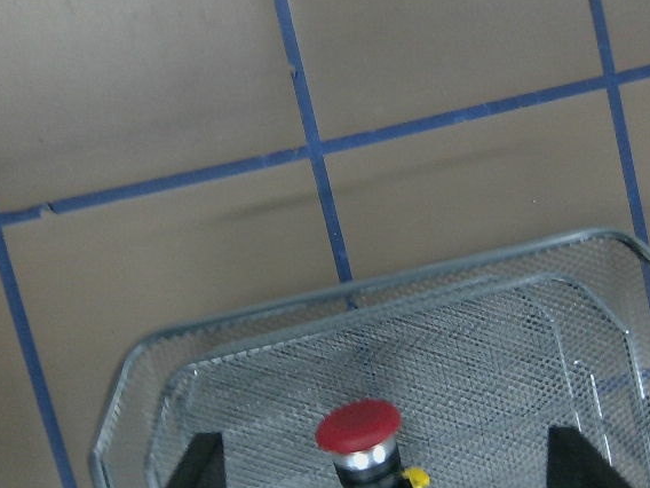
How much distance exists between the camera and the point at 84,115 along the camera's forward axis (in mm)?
391

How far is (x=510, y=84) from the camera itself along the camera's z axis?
1.334ft

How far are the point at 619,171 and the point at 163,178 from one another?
0.352 meters

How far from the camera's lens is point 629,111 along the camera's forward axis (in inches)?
16.23

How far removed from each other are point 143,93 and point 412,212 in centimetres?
21.7

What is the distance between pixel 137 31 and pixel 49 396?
0.274 m

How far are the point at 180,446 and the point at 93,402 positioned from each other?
0.073 meters

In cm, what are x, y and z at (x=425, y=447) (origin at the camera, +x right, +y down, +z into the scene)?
(7.5, 15.2, 39.4)

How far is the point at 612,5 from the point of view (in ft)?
1.338

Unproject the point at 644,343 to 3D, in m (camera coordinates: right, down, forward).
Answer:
(0.259, 0.080, 0.420)

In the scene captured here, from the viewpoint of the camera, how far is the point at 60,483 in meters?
0.398

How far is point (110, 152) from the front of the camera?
393mm

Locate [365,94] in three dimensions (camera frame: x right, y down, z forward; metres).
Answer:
(0.031, -0.112, 0.401)

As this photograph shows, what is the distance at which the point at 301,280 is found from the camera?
404 millimetres

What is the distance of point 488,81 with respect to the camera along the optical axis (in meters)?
0.406

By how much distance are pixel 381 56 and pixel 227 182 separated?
0.149 metres

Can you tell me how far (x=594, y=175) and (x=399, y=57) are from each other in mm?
178

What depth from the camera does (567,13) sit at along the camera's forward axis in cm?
40.7
